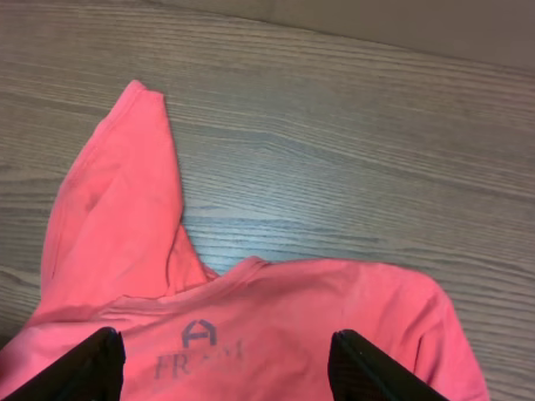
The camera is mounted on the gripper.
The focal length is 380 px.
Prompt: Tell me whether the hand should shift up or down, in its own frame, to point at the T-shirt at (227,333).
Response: down

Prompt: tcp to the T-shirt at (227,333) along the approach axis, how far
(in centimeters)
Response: 24.4

